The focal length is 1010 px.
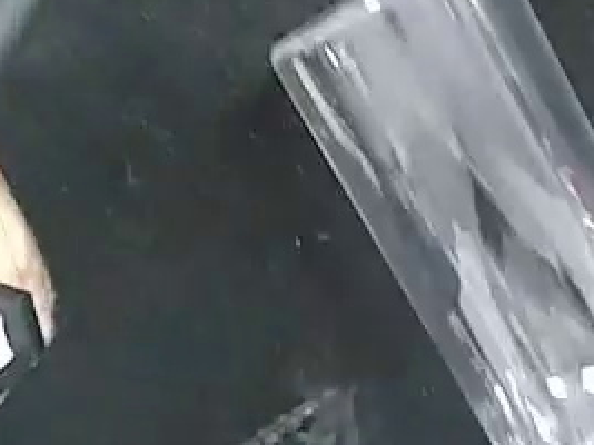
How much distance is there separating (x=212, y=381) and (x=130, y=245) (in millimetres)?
31

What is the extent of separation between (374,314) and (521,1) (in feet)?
0.213

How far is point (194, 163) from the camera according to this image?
0.639 feet

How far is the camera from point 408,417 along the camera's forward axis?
20.2 centimetres

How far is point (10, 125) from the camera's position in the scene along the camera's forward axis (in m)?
0.197

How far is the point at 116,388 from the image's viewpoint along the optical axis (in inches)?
8.12

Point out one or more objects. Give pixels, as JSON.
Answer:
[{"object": "bottle", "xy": [488, 252]}]

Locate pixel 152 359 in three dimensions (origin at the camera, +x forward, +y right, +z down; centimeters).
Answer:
(20.4, -2.8, 2.7)

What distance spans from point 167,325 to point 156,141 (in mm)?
36

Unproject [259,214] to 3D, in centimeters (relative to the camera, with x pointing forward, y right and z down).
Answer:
(19.5, -0.7, -0.1)

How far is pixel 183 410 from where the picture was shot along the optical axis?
20.6cm

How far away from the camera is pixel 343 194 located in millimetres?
193

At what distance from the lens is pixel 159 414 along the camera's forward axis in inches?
8.13

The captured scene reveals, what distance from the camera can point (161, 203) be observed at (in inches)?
7.76
